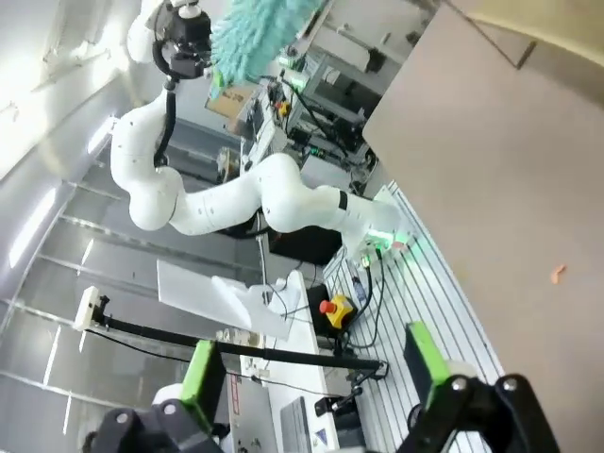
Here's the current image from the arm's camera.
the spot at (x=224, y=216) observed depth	79.5 centimeters
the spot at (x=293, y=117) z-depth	209.4 centimeters
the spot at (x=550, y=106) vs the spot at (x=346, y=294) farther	the spot at (x=346, y=294)
